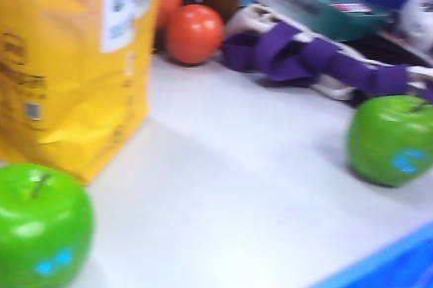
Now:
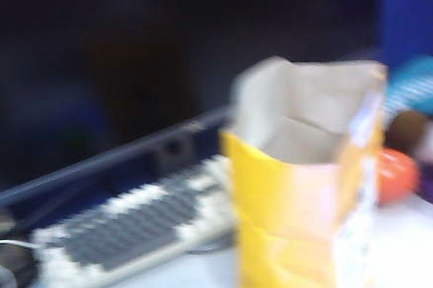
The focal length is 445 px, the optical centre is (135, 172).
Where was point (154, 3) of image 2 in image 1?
out of view
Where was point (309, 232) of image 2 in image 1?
out of view
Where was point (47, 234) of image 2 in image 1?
out of view
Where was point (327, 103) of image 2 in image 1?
out of view
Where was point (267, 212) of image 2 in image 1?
out of view
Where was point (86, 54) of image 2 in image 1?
out of view
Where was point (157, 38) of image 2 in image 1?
out of view
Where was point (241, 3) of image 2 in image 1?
out of view
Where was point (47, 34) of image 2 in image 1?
out of view
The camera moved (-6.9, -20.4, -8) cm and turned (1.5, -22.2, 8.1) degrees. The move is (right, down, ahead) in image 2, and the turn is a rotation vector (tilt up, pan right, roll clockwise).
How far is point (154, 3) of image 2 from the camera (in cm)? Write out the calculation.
In image 1: out of view, so can't triangulate
Depth ≈ 50.7 cm
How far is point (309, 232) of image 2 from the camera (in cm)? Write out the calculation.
In image 1: out of view, so can't triangulate
Depth ≈ 33.7 cm
